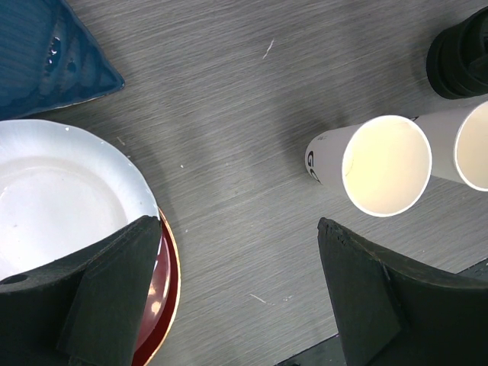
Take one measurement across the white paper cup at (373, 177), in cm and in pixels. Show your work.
Actual size: about 8.3 cm
Opposite edges: (359, 125), (384, 216)
Apparent size = sqrt((384 - 359)^2 + (216 - 125)^2) = 94 px
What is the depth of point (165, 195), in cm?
32.7
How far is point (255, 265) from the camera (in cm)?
36.2
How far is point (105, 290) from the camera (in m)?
0.090
